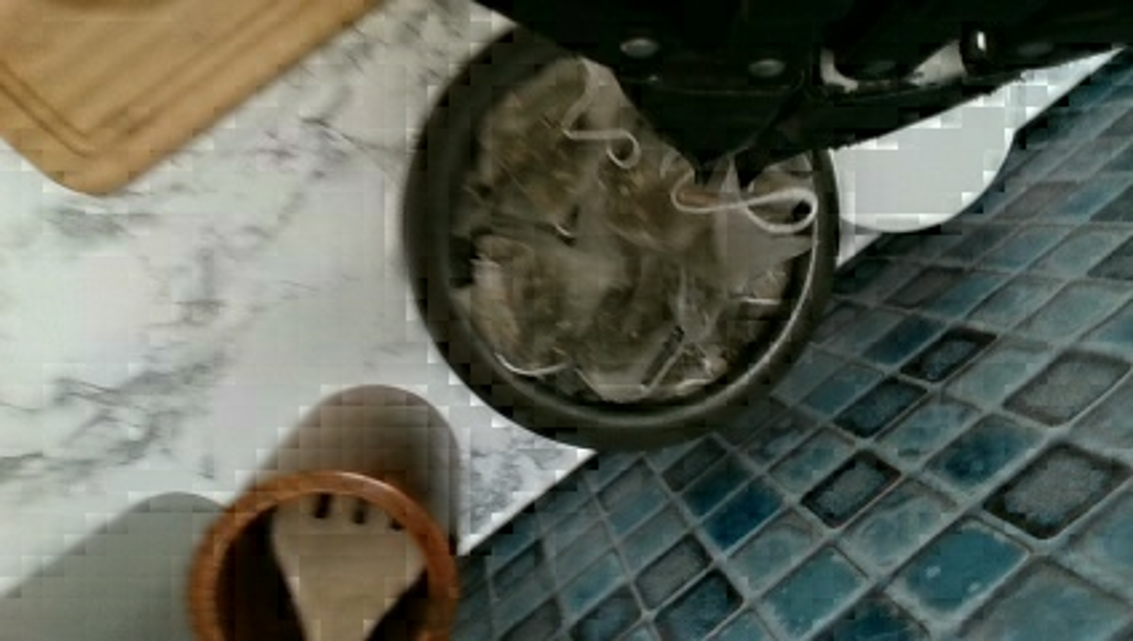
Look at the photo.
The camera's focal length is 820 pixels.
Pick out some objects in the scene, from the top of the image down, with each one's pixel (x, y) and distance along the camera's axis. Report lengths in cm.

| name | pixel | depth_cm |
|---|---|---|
| wooden cutting board | [94, 94] | 37.0 |
| dark round pot | [444, 153] | 27.6 |
| wooden utensil holder | [383, 447] | 31.9 |
| wooden slotted spatula | [343, 562] | 32.6 |

